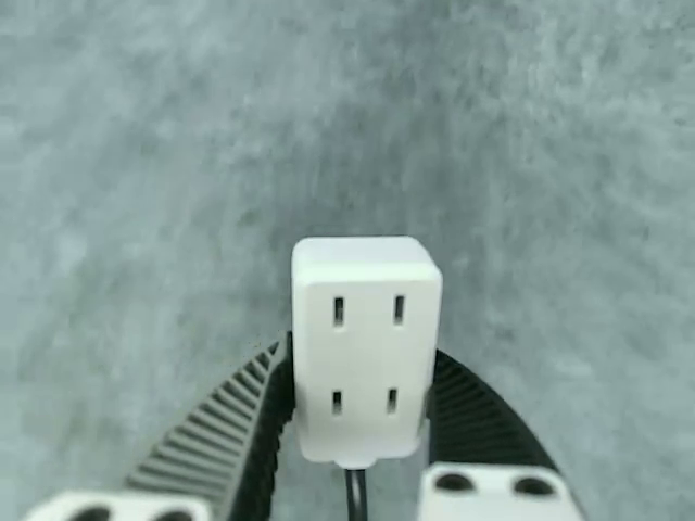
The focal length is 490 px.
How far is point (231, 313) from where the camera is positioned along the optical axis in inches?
5.41

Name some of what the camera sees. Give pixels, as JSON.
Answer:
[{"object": "white outlet block", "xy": [363, 338]}]

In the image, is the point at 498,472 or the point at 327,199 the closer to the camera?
the point at 498,472

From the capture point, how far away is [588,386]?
0.494 ft

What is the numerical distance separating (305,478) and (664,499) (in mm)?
117

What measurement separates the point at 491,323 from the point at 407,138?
0.059 metres

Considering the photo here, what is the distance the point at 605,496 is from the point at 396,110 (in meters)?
0.136

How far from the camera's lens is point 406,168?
13.6 centimetres

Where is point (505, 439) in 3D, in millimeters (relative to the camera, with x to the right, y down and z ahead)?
(29, 32, 86)

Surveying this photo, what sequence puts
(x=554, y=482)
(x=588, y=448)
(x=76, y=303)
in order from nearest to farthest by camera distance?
(x=554, y=482)
(x=76, y=303)
(x=588, y=448)

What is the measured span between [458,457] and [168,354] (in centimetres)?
8.6

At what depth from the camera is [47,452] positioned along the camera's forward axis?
13.6 cm

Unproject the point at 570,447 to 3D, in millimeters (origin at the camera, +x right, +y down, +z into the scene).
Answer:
(72, 59, 153)

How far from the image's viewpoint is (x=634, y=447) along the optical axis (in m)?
0.154

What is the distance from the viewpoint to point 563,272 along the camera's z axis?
0.144 m

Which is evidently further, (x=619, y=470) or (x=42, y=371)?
(x=619, y=470)

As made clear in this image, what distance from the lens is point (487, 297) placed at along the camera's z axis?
14.3 centimetres

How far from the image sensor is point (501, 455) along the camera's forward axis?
0.082 m
